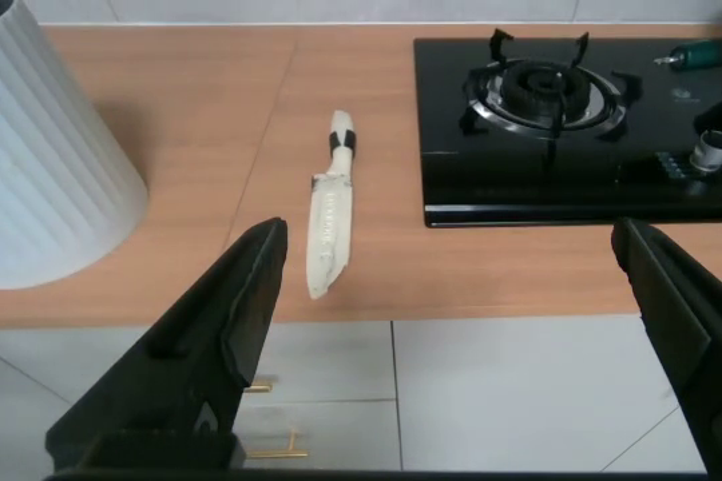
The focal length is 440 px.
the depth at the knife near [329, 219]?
About 15.3 inches
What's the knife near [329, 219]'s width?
About 1.5 inches
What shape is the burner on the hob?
Round
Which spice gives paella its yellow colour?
Saffron
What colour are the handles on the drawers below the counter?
Gold
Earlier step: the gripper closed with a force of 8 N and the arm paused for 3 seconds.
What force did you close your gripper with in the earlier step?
The gripper closed with a force of 8 N.
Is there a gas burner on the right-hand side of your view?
Yes, there is a gas burner on the right-hand side.
